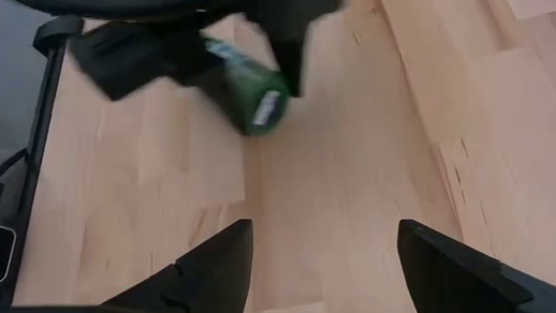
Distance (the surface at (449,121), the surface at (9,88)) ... 2104mm
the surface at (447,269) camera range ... 75mm
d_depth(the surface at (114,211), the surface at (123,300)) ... 226mm
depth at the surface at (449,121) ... 245mm
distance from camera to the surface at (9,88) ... 1763mm
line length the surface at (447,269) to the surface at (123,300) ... 66mm
